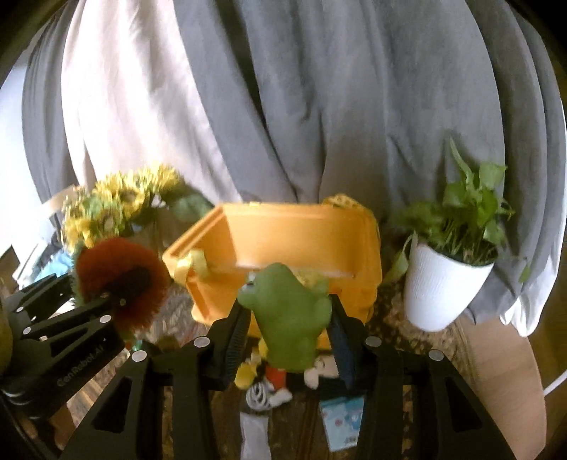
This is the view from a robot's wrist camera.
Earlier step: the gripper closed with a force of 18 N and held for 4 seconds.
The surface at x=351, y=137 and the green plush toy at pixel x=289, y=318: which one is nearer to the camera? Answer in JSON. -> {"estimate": "green plush toy at pixel x=289, y=318"}
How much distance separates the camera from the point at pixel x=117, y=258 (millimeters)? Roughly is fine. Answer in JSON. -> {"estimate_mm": 116}
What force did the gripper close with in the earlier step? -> The gripper closed with a force of 18 N.
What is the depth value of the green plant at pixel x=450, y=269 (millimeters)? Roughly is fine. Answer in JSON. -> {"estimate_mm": 210}
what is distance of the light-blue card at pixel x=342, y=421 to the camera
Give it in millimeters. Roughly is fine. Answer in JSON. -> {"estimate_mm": 183}
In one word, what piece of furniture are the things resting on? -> Table
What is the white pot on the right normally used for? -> Holding a plant
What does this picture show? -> Black robot arms work at a cluttered table with a green soft-looking object, an orange box, small items and plants, in front of grey curtains.
